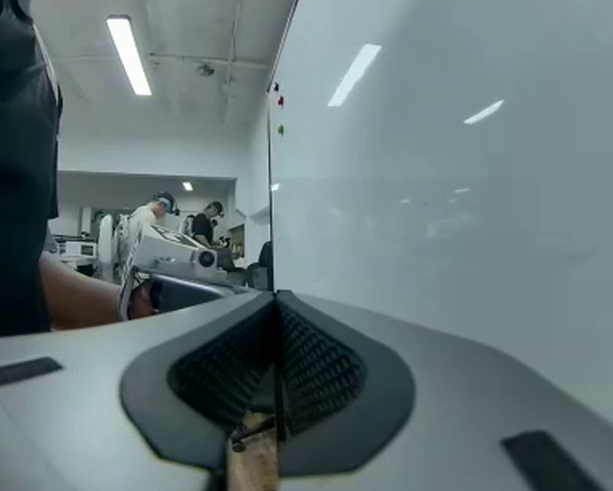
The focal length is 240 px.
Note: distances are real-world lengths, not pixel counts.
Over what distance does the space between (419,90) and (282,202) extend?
512 millimetres

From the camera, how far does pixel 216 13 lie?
4.347 feet

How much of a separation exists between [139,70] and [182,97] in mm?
690

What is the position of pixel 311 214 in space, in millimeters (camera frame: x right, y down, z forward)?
(9, -53, 433)

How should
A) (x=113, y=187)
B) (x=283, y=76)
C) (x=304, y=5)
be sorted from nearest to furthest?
(x=304, y=5) → (x=283, y=76) → (x=113, y=187)

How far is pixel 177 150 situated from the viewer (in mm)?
3037

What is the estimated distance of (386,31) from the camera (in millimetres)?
164

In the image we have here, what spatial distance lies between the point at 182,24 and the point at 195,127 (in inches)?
70.34

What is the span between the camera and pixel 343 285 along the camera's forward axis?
33.5cm

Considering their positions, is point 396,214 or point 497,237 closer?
point 497,237

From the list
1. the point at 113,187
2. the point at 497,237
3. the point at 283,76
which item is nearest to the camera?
the point at 497,237

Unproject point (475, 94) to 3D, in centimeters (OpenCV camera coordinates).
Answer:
(10.8, -8.5, 11.5)

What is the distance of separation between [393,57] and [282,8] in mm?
2101

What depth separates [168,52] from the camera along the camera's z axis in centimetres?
165.2

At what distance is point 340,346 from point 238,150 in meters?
3.847

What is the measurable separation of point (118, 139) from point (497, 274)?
4.032 meters

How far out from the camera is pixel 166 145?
2.954m

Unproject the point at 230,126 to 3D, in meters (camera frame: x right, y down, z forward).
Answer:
(-1.145, -1.768, 3.242)

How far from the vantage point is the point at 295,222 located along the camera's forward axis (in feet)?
1.777

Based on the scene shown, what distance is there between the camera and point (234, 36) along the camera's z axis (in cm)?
158.5

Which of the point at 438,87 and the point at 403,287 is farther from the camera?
the point at 403,287

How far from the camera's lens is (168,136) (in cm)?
292.5

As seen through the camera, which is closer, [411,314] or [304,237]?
[411,314]
